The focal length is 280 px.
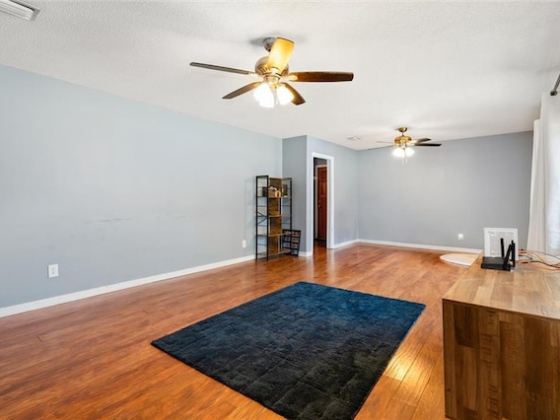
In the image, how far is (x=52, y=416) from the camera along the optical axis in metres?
1.48

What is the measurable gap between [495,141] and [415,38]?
4745 mm

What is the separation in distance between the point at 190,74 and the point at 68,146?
1600 millimetres

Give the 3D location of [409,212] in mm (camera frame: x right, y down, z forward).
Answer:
(3026, 57, 6731)

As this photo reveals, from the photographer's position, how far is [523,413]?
125 centimetres

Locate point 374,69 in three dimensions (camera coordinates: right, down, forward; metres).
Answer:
(0.91, -1.37, 2.80)

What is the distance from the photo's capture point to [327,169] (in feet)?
21.4

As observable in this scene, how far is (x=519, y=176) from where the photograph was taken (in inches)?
220

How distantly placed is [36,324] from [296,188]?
4.39m

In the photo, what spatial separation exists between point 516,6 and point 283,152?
14.3 ft

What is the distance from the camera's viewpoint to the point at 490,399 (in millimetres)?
1312

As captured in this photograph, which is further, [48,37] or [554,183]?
[554,183]

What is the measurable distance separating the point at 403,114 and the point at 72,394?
4.77 meters

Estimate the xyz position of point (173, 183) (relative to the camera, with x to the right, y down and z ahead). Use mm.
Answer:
(-1556, -380, 4087)

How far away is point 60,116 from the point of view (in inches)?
120

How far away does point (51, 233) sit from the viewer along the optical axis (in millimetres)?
2984

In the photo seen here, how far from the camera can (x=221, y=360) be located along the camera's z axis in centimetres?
201

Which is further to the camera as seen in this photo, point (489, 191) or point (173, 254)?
point (489, 191)

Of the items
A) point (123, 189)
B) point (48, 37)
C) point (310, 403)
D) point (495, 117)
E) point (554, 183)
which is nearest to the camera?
point (310, 403)

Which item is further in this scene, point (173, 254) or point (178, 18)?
point (173, 254)

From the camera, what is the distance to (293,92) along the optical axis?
8.11ft

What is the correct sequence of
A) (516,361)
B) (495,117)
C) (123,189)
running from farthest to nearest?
1. (495,117)
2. (123,189)
3. (516,361)

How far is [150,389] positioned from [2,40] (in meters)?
2.95
